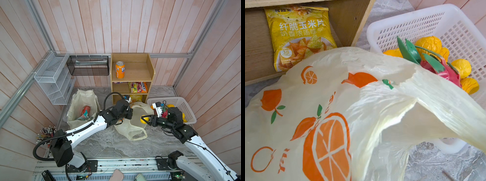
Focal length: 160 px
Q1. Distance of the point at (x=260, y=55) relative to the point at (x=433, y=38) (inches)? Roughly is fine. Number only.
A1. 16

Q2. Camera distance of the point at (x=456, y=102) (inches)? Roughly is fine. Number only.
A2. 7

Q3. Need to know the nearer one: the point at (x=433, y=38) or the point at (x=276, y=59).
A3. point at (x=276, y=59)

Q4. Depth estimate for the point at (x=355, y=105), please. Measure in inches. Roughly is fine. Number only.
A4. 5

